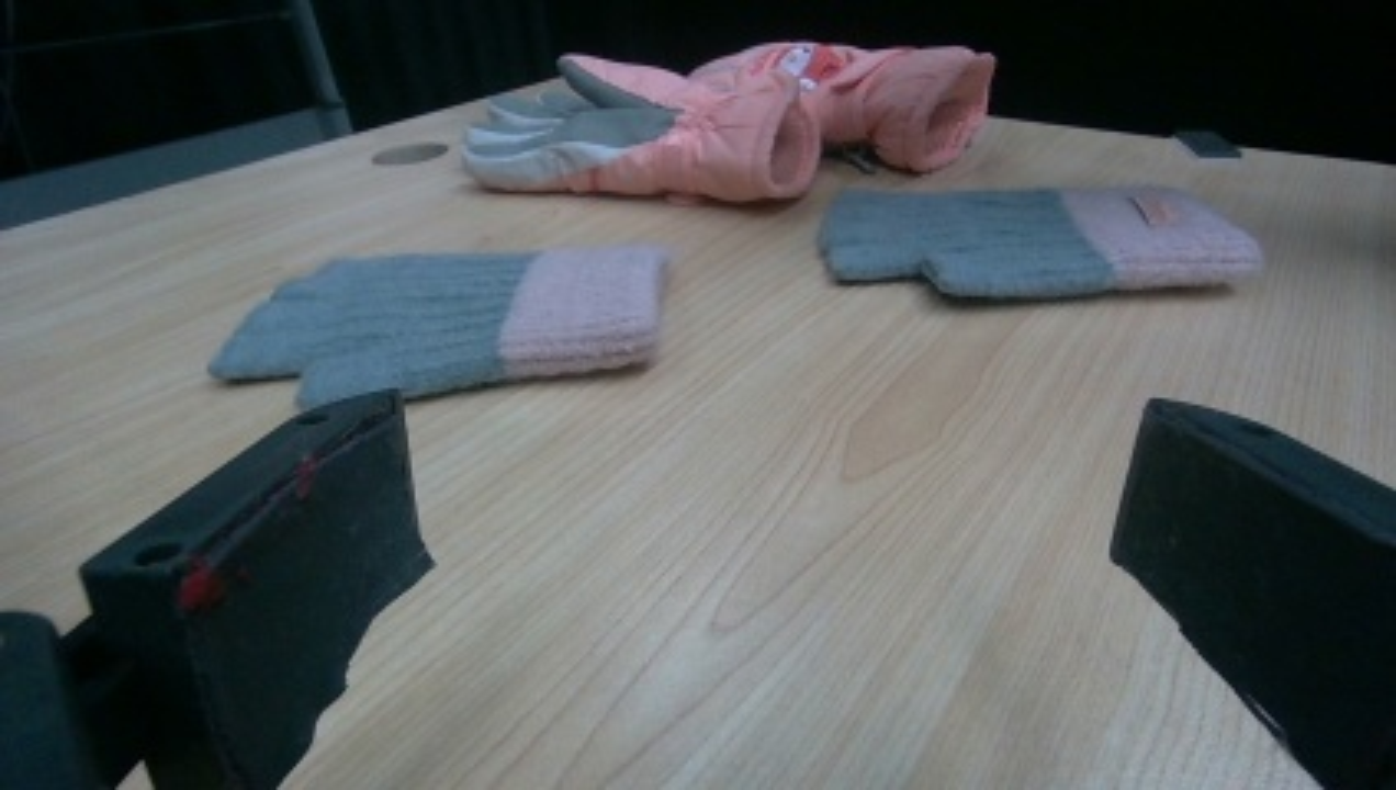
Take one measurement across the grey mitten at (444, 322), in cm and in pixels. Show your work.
Real span ≈ 15.7 cm
Edges: (226, 343), (658, 303)
Apparent span = √((658 − 226)² + (343 − 303)²) = 434 px
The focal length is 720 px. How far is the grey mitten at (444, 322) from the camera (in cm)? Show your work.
Distance from the camera = focal length × real span / apparent span = 720 × 15.7 / 434 = 26.0 cm
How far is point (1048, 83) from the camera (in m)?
0.576
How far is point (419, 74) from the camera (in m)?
1.906
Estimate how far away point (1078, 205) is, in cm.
29.6
